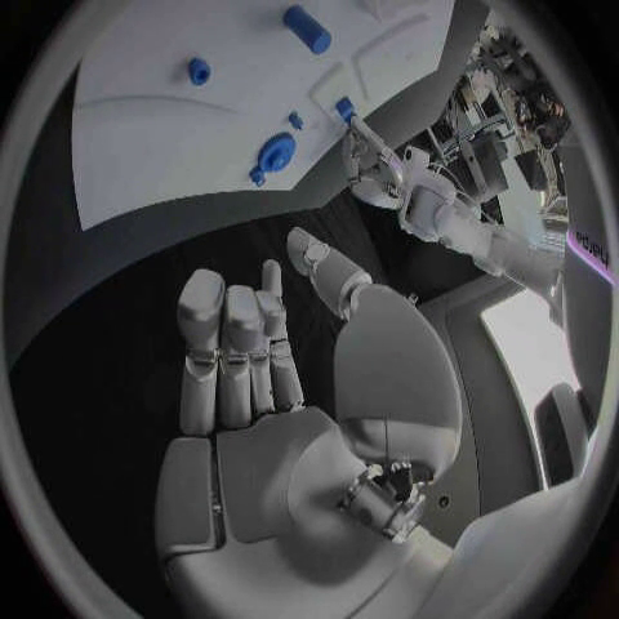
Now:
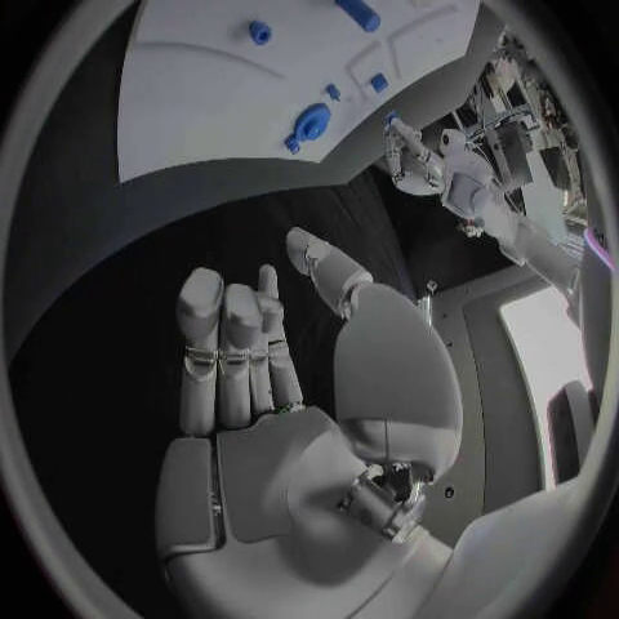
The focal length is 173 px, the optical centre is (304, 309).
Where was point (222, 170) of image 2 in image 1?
[188, 207]
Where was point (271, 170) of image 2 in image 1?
[240, 202]
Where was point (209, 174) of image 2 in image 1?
[175, 212]
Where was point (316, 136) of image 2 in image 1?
[282, 165]
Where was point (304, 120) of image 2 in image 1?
[268, 151]
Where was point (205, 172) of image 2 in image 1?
[171, 210]
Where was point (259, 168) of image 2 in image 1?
[227, 201]
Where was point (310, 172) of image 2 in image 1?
[282, 199]
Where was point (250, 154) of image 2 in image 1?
[215, 189]
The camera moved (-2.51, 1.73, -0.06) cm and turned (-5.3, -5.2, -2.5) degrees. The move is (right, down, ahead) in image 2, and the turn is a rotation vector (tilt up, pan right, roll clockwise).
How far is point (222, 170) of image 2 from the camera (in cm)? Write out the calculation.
Same point in image 1: (188, 207)
Lens distortion: too large to triangulate
Depth by eye ≈ 20.5 cm
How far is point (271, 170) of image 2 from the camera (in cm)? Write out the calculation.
Same point in image 1: (240, 202)
Lens distortion: too large to triangulate
Depth by eye ≈ 29.6 cm
